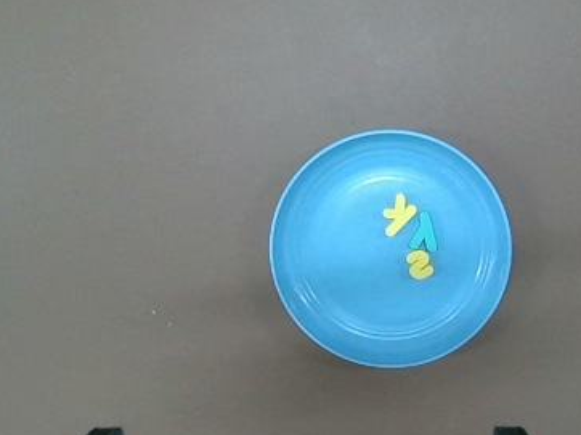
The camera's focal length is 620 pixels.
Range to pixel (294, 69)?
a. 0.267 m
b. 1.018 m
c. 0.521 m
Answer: c
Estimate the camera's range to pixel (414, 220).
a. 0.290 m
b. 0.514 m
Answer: b
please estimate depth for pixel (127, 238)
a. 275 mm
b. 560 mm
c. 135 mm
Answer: b
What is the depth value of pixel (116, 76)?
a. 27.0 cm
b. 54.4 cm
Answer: b
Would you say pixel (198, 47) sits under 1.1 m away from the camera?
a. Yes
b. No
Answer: a
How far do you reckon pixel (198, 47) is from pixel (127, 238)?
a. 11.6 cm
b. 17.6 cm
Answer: b
